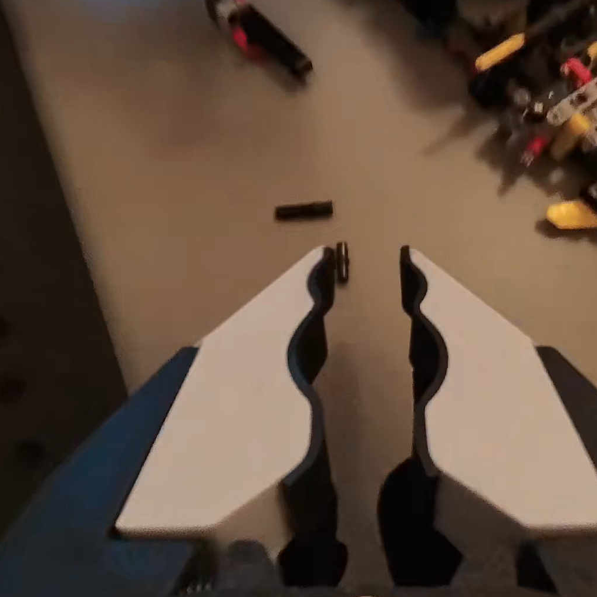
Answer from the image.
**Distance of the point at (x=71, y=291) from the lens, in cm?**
~19 cm.

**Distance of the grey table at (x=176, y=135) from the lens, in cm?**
~22 cm.

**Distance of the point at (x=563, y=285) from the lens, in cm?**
~19 cm.

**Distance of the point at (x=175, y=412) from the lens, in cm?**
~8 cm.

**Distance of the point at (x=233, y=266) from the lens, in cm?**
~20 cm.

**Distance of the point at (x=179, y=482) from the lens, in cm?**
~7 cm.

